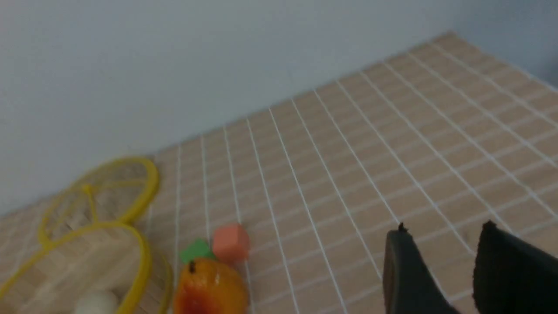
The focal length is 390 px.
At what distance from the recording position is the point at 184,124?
757mm

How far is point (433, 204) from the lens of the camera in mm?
460

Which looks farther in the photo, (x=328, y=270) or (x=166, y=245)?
(x=166, y=245)

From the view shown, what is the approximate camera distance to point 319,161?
58.8 cm

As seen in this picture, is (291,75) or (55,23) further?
(291,75)

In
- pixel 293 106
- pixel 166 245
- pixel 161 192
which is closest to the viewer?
pixel 166 245

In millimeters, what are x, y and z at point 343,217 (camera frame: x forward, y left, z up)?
(493, -70, -66)

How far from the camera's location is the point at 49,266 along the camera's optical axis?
1.772ft

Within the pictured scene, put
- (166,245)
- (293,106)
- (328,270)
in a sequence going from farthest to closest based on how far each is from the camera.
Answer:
(293,106)
(166,245)
(328,270)

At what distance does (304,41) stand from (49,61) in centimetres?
41.6

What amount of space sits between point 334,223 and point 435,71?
1.102ft

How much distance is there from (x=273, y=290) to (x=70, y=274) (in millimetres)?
295

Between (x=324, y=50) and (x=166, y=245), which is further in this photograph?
(x=324, y=50)

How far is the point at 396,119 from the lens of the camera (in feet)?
1.959

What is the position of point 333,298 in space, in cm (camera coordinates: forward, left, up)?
(41.6, -4.9, -14.1)

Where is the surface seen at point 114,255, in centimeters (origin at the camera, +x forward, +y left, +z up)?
(54.6, 23.8, -12.5)

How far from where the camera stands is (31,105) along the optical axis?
26.56 inches

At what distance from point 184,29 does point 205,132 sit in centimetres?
20.3

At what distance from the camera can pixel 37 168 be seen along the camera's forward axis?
759mm

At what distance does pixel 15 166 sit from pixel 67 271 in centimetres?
32.1

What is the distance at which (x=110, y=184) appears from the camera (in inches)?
26.96

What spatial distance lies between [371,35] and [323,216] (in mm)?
377

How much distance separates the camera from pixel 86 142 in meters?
0.742
